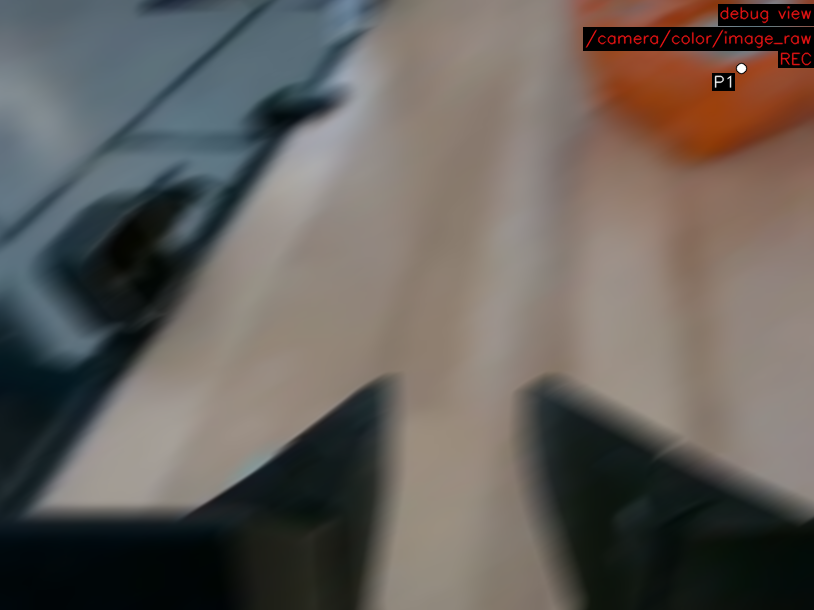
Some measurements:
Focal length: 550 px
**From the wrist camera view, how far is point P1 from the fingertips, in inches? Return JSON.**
{"estimate_in": 8.7}

